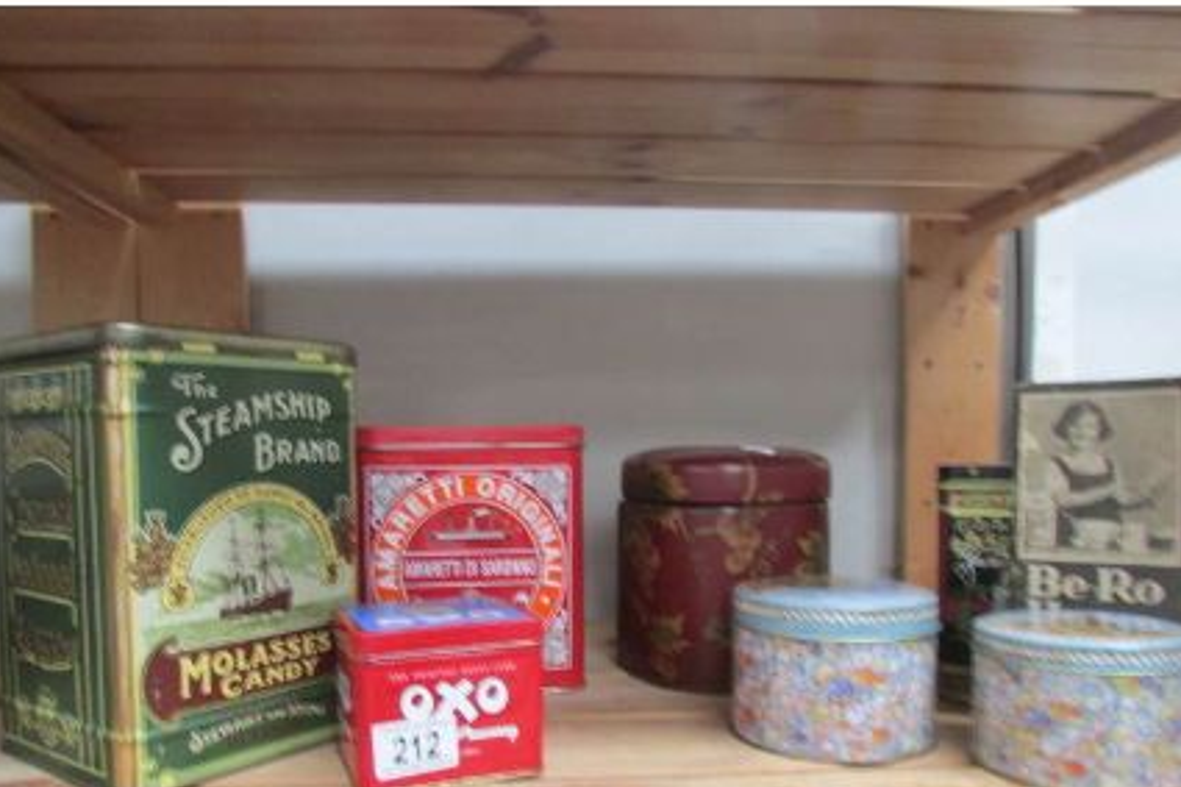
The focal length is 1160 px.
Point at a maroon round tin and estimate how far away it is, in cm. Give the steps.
Position in the image: (709, 552)
Opposite edges: (629, 671), (776, 449)
Apparent span = sqrt((776 - 629)**2 + (671 - 449)**2) = 266 px
Real span ~ 14.5 cm
Distance from the camera = focal length * real span / apparent span = 1160 * 14.5 / 266 = 63.2 cm
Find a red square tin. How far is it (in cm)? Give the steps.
Position in the image: (479, 524)
Opposite edges: (359, 446), (582, 593)
Apparent span = sqrt((582 - 359)**2 + (593 - 446)**2) = 267 px
Real span ~ 14.2 cm
Distance from the camera = focal length * real span / apparent span = 1160 * 14.2 / 267 = 61.7 cm
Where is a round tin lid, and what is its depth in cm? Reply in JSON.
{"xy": [1090, 638], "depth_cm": 48.5}
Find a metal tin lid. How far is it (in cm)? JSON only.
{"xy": [162, 343], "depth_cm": 48.3}
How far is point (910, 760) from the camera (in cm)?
52.9
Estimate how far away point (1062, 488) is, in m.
0.559
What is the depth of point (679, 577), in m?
0.630
